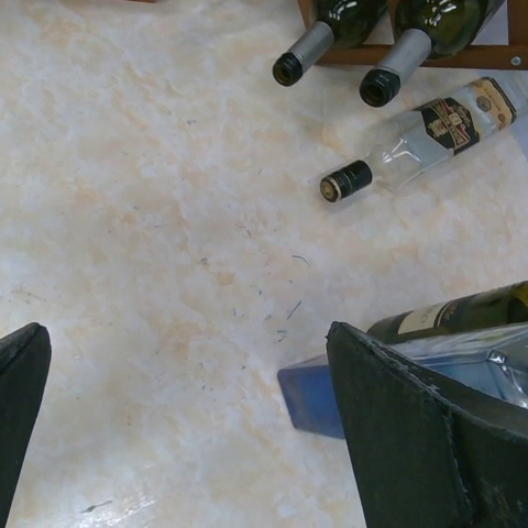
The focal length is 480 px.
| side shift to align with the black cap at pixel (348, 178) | 15.2 centimetres to the right |
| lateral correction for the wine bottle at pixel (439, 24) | 20.3 centimetres to the right |
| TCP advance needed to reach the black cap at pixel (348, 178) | 29.5 centimetres |
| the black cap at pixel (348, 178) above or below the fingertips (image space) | above |
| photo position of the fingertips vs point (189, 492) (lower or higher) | higher |
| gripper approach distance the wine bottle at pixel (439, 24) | 32.6 centimetres |
